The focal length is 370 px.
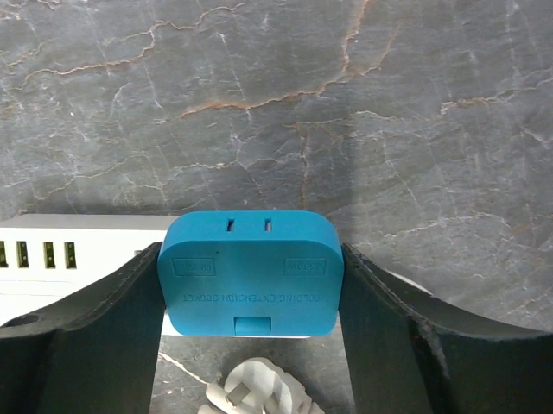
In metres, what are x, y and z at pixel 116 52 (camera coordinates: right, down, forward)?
(-0.076, -0.074, 0.173)

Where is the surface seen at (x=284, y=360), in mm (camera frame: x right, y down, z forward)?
(4, 83, 200)

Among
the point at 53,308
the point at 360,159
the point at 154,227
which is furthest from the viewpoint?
the point at 360,159

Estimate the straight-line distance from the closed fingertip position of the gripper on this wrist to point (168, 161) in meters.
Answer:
0.067

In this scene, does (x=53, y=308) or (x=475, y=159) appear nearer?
(x=53, y=308)

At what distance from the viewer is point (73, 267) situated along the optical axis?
0.159 metres

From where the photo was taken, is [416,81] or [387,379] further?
[416,81]

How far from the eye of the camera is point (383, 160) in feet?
0.604

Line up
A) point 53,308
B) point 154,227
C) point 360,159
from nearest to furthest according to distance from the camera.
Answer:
1. point 53,308
2. point 154,227
3. point 360,159

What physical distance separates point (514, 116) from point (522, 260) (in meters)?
0.071

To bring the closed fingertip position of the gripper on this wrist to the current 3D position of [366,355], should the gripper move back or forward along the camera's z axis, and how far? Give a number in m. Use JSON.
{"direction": "back", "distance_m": 0.044}

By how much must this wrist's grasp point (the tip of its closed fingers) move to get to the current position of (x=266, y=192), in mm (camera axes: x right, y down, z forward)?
(5, -24, 36)

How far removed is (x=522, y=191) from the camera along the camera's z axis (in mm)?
188

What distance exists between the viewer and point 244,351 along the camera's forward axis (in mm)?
199

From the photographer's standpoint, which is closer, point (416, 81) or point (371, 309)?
point (371, 309)

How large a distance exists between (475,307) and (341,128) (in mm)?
116

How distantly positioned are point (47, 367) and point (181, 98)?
0.468 feet

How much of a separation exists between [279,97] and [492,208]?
11.8 centimetres

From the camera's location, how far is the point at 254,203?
186 mm

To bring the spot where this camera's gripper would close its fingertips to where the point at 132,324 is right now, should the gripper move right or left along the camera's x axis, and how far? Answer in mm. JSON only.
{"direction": "left", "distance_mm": 29}

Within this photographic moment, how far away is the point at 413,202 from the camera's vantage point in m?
0.188

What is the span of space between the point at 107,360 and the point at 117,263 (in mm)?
84

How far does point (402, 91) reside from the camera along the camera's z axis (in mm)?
179

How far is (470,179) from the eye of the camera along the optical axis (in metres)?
0.187

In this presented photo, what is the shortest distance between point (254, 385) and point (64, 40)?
18.6 cm

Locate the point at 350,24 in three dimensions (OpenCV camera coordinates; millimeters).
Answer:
(34, -84, 174)

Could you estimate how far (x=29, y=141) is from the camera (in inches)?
7.03
